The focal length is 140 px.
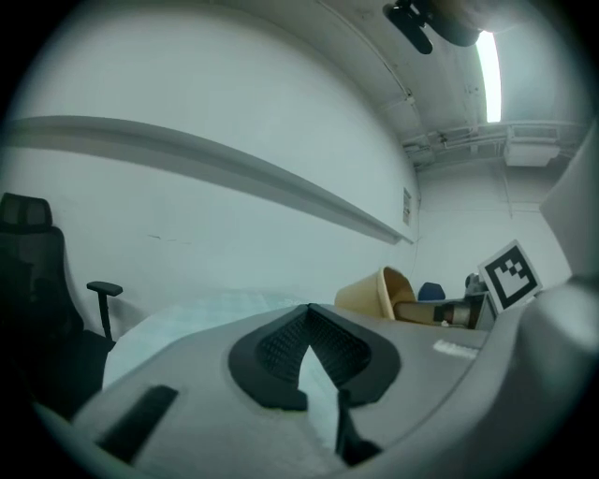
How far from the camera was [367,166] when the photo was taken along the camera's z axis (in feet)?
3.916

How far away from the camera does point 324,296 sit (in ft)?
3.881

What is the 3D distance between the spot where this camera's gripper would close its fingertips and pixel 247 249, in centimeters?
76.2

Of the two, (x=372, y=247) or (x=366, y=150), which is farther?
(x=372, y=247)

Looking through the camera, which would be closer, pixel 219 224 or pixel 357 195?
pixel 219 224

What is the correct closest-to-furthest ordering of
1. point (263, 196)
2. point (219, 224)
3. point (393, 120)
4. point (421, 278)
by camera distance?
point (219, 224), point (263, 196), point (393, 120), point (421, 278)

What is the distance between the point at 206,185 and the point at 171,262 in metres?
0.439

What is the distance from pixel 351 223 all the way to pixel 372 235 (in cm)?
46.1

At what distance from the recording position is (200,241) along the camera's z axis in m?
0.650

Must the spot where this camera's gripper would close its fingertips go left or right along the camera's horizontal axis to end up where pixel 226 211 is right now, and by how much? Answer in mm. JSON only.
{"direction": "left", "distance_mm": 422}

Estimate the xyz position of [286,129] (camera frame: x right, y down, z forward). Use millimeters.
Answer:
(-86, -649, 716)

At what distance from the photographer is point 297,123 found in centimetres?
75.0

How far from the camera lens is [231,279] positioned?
0.751 meters

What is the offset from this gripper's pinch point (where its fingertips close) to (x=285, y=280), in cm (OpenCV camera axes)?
(-11.5, 23.7, 84.5)

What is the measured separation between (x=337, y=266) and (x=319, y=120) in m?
1.202

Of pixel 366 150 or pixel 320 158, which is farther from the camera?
pixel 366 150

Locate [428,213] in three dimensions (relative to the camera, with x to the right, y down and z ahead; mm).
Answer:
(2439, -476, 2159)

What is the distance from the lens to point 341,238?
125.9 cm

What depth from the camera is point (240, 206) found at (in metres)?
0.759

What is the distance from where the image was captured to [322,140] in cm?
87.2

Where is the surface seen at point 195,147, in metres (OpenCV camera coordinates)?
(-0.553, -0.477, 0.558)

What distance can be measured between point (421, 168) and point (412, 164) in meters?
0.324

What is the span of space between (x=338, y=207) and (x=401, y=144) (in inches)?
76.23

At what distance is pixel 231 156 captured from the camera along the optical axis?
651mm

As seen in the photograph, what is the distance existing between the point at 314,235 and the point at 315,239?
41 mm

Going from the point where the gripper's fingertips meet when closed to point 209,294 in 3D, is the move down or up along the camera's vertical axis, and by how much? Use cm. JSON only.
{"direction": "down", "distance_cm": 25.7}

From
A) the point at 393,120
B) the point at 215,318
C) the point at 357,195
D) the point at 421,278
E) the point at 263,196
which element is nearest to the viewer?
the point at 215,318
